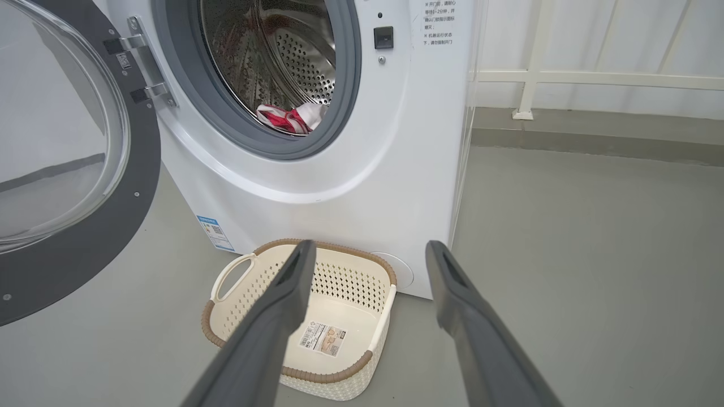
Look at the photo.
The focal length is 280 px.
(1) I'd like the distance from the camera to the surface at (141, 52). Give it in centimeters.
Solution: Depth: 43.0 centimetres.
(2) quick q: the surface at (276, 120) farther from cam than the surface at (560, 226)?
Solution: No.
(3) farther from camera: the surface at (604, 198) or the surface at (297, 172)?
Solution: The surface at (604, 198), by depth.
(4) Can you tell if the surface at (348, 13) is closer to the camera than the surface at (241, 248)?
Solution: Yes.
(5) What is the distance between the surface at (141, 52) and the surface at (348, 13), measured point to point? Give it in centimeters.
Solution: My estimate is 35.6 centimetres.
